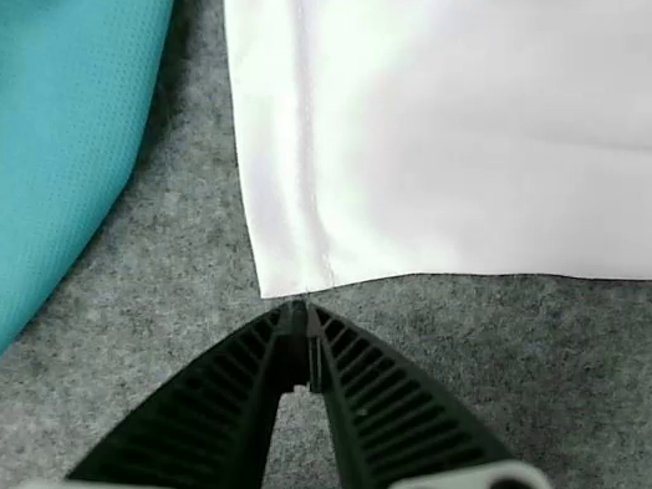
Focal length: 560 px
The spot at pixel <245, 136> appears at a camera distance of 16.1 centimetres.
The spot at pixel <630, 23> appears at a camera distance of 15.1 centimetres.
The spot at pixel <499, 350> appears at a camera distance of 18.8 centimetres.
The spot at pixel <332, 285> appears at a camera distance of 17.8 centimetres.
The spot at pixel <54, 52> appears at a camera distance of 14.2 centimetres.
The spot at pixel <161, 72> appears at a camera distance of 15.6 centimetres.
The camera sees the spot at pixel <14, 117> at a depth of 14.5 centimetres.
From the spot at pixel <54, 52> to the spot at pixel <332, 285> it is 10.0 centimetres.
